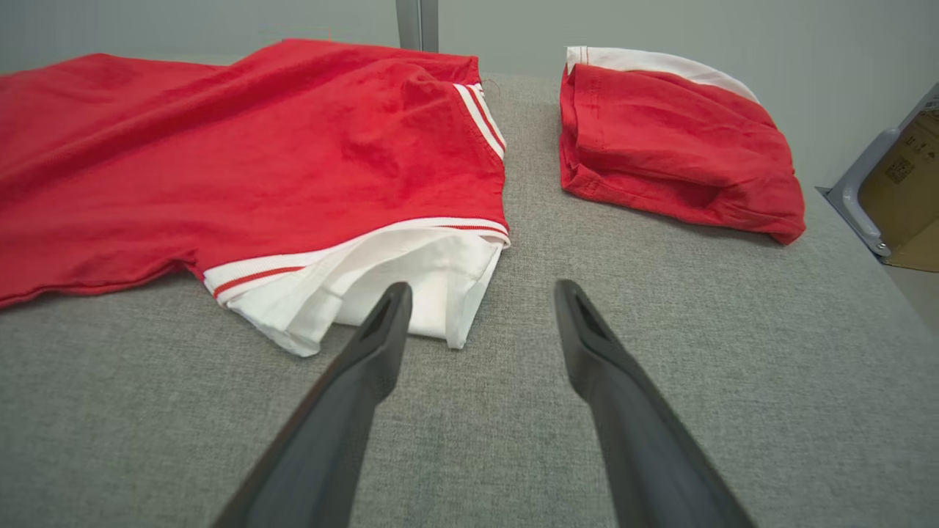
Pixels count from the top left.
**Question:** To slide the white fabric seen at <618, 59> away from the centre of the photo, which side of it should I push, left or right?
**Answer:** left

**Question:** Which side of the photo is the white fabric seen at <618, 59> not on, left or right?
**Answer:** left

